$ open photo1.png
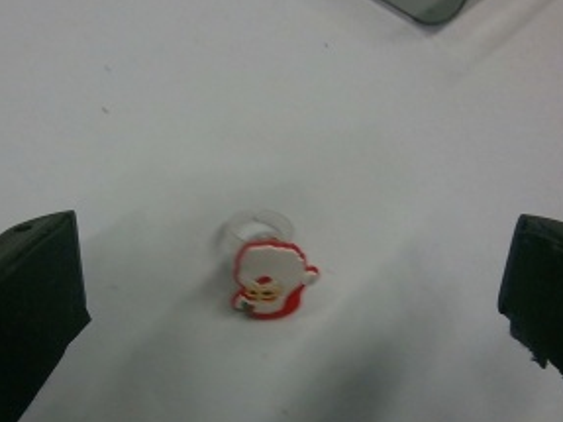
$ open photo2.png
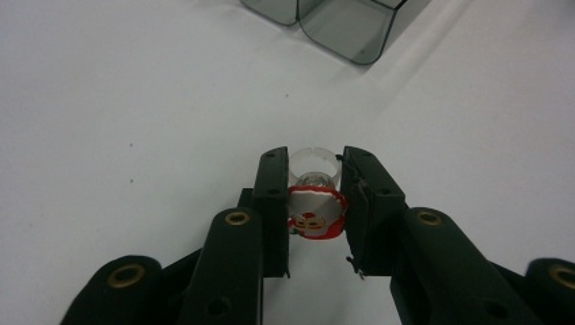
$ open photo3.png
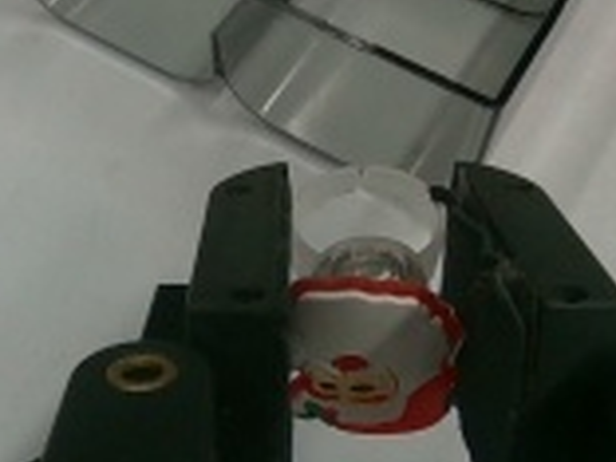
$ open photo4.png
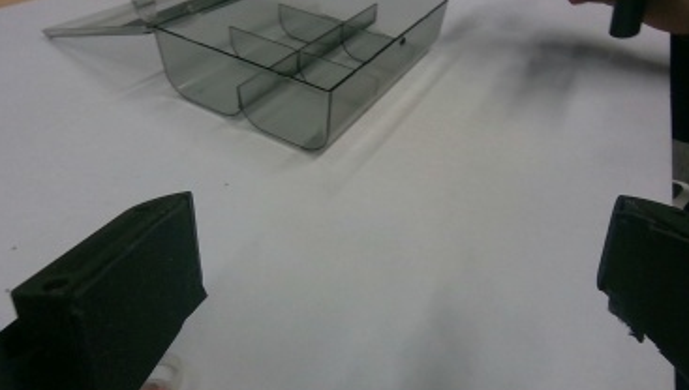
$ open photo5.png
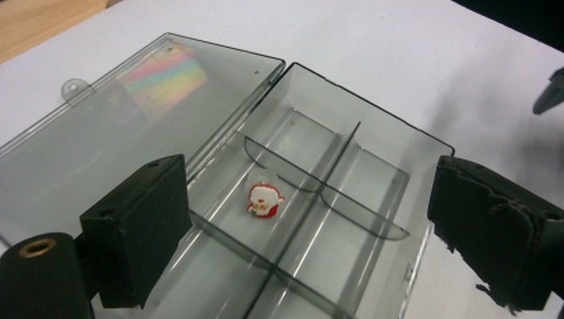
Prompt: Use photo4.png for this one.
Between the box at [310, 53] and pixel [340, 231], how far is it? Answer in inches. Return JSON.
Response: {"answer_in": 6}

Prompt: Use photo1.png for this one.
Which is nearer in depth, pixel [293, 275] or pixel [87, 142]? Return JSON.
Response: {"answer": "pixel [293, 275]"}

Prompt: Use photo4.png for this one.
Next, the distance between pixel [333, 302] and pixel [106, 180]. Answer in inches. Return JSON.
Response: {"answer_in": 5}

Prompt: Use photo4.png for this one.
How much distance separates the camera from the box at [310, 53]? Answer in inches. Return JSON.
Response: {"answer_in": 11}

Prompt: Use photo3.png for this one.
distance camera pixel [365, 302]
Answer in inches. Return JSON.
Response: {"answer_in": 3}

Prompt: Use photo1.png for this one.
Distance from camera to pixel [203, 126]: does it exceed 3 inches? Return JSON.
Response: {"answer": true}

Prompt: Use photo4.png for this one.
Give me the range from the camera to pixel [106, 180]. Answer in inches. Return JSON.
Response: {"answer_in": 8}

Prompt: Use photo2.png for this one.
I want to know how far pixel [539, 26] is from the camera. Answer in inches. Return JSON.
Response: {"answer_in": 8}

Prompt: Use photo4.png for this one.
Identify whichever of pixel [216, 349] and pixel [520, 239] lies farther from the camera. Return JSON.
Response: {"answer": "pixel [520, 239]"}

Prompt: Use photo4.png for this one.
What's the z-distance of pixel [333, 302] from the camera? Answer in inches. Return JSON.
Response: {"answer_in": 7}

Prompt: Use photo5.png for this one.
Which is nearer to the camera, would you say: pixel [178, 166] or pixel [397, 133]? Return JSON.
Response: {"answer": "pixel [178, 166]"}

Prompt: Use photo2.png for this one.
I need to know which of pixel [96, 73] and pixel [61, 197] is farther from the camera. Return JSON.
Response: {"answer": "pixel [96, 73]"}

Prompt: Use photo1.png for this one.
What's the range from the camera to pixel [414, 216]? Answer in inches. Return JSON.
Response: {"answer_in": 6}

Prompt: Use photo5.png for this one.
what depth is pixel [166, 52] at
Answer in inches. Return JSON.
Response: {"answer_in": 10}

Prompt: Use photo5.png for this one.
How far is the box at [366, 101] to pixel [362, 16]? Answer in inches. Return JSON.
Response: {"answer_in": 7}

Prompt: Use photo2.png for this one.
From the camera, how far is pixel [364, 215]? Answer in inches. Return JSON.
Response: {"answer_in": 3}

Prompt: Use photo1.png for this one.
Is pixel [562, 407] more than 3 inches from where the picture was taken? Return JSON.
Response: {"answer": true}

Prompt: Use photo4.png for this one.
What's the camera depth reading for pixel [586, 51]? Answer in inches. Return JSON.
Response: {"answer_in": 15}

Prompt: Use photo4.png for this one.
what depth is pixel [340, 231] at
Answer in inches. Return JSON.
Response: {"answer_in": 8}

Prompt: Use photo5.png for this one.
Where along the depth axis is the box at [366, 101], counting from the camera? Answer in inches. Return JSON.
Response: {"answer_in": 8}

